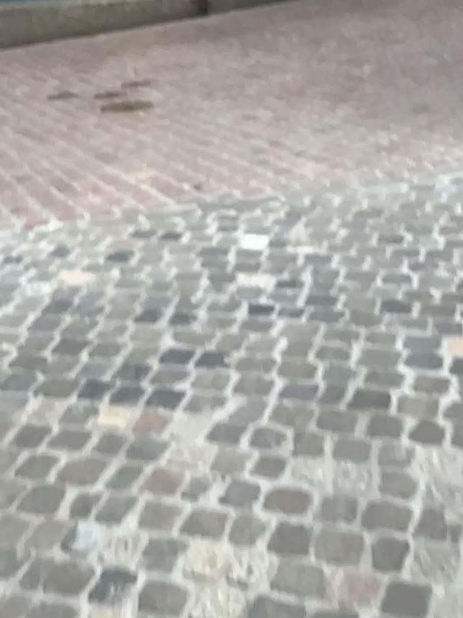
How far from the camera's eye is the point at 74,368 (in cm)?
303

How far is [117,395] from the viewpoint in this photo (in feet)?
9.51

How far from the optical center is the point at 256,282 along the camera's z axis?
345cm

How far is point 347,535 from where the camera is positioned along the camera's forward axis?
2361 mm

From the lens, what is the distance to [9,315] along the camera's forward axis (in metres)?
3.34

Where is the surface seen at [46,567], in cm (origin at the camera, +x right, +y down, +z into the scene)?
(-36, 50, 234)

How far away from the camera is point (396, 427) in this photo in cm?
269

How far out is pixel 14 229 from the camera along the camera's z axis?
3.96 m

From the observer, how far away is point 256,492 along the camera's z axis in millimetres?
2503

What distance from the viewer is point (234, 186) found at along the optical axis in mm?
4297
